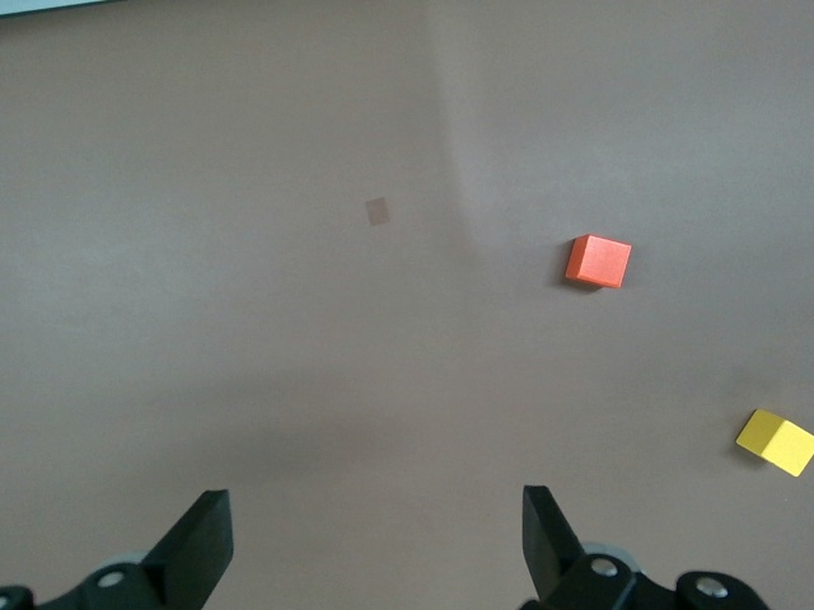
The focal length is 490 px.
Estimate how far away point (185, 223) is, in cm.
58.7
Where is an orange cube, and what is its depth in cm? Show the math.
Pixel: (598, 261)
Edges: (572, 254), (624, 268)
Apparent span = √((624 - 572)² + (268 - 254)²) = 54 px
Actual span ≈ 5.8 cm
Distance = focal length × actual span / apparent span = 490 × 5.8 / 54 = 52.6 cm
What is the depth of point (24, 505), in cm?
61.6
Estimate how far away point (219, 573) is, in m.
0.141
